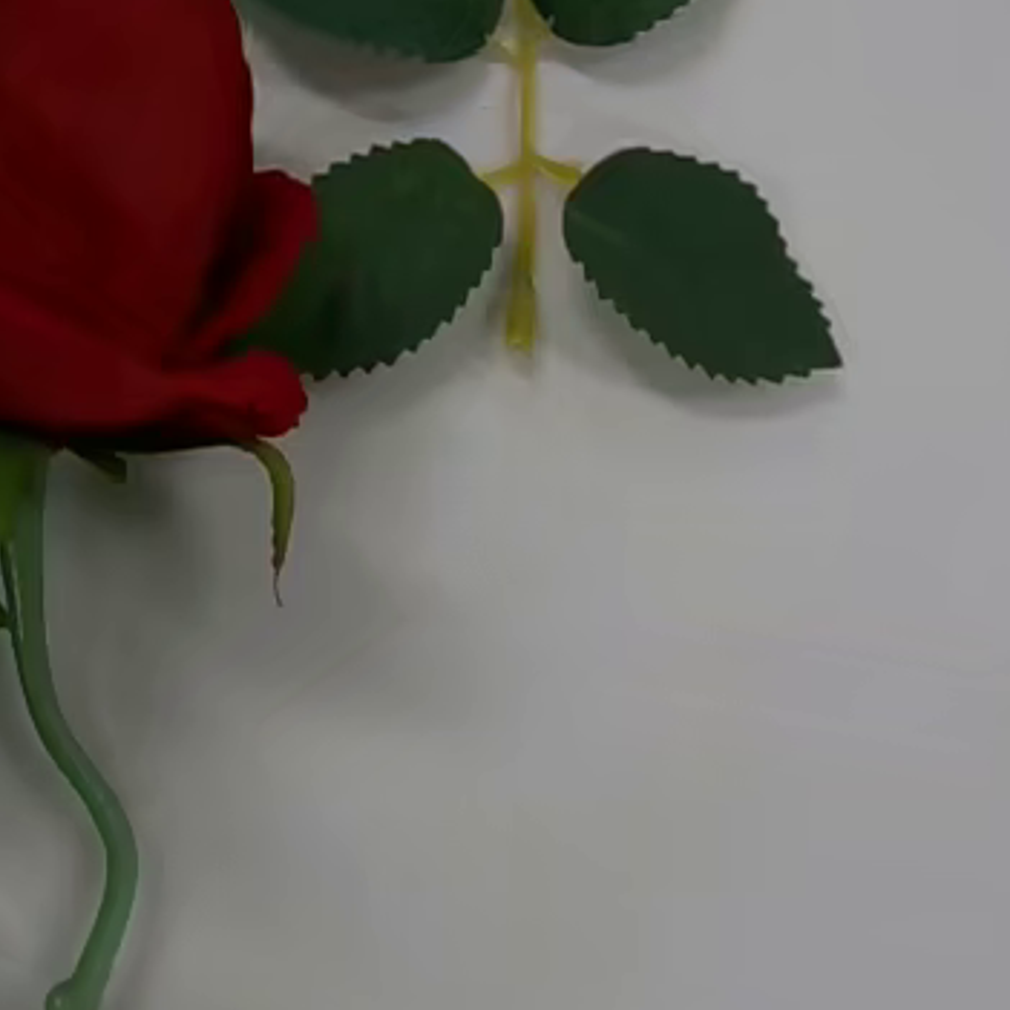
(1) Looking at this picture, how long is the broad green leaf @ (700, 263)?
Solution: 40 millimeters
